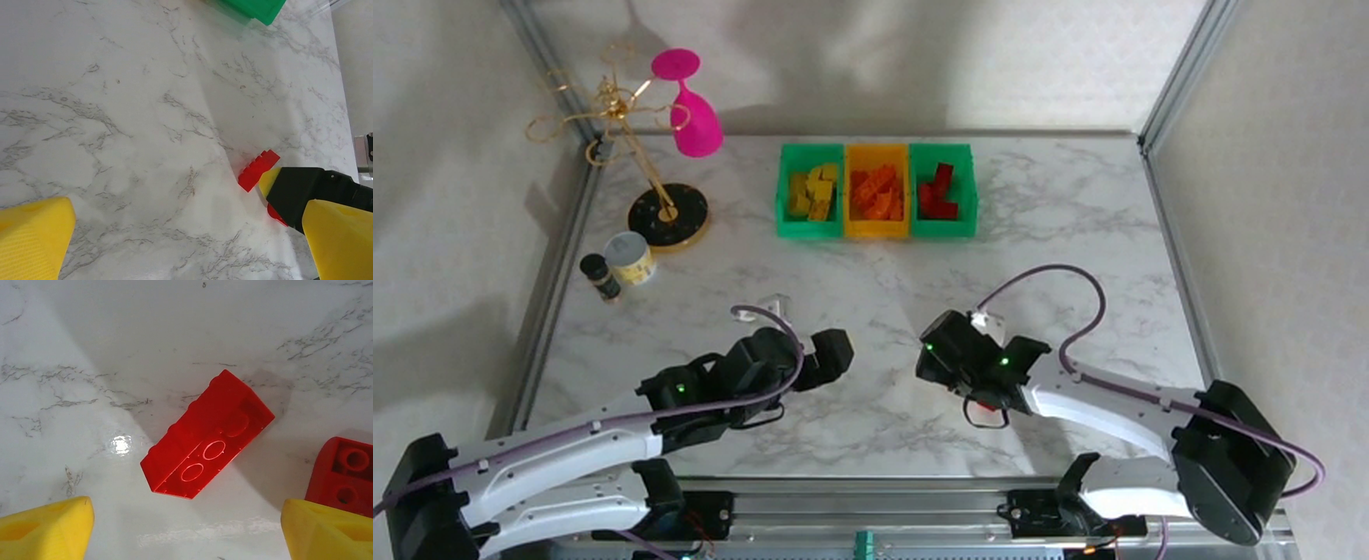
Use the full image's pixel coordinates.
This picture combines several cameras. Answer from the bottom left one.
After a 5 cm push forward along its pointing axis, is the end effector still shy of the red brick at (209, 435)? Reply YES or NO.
NO
